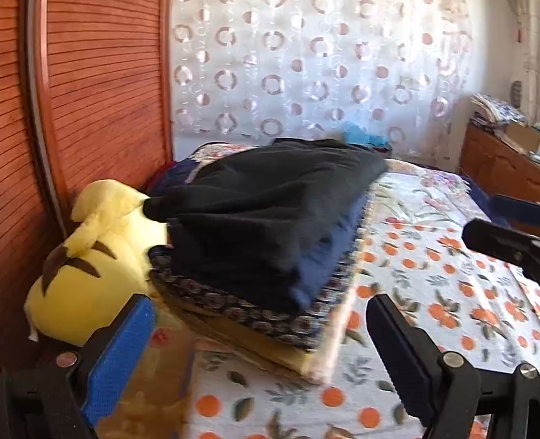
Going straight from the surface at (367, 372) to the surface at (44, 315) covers 43.1cm.
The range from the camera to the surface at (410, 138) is 190.2cm.
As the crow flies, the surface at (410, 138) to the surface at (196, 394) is 213.3cm.
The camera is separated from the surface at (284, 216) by 20.6cm.
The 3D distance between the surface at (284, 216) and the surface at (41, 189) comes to 56.0cm.
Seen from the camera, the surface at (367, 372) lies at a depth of 21.0cm.
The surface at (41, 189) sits 48.4cm from the camera.
